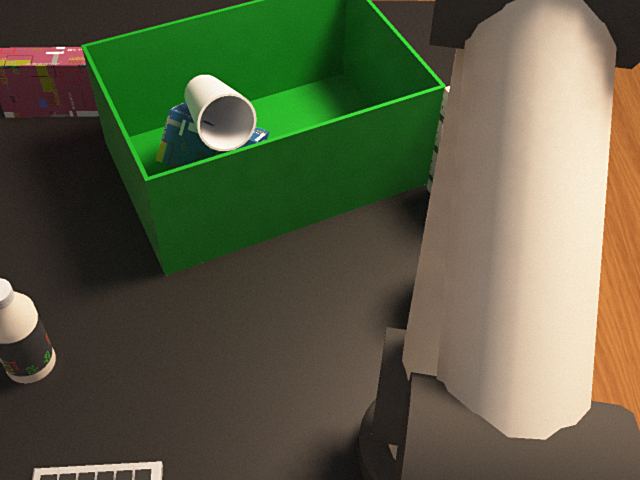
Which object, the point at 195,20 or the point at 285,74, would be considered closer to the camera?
the point at 195,20

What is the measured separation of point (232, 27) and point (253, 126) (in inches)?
7.90

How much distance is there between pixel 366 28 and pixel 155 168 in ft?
1.152

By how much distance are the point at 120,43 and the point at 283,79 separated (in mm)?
264

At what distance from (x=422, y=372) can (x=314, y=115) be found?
1.952 ft

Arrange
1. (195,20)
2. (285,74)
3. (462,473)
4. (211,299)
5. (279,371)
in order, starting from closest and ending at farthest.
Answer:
(462,473) < (279,371) < (211,299) < (195,20) < (285,74)

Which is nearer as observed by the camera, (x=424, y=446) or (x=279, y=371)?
(x=424, y=446)

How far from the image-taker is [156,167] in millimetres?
1123

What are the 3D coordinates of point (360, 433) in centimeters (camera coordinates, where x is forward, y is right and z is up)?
(84.3, 4.2, -20.1)

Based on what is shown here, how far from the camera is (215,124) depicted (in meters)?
1.025

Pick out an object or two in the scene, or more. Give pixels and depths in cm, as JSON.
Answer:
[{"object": "box", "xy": [45, 83], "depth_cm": 113.9}]

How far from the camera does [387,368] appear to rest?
718 millimetres

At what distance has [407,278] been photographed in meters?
1.013

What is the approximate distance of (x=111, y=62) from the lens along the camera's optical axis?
3.467 feet

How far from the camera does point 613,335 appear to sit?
204.0cm

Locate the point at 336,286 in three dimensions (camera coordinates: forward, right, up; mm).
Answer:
(1003, 20, -57)

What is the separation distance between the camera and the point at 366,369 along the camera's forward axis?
929 mm

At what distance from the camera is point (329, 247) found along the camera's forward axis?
3.418ft
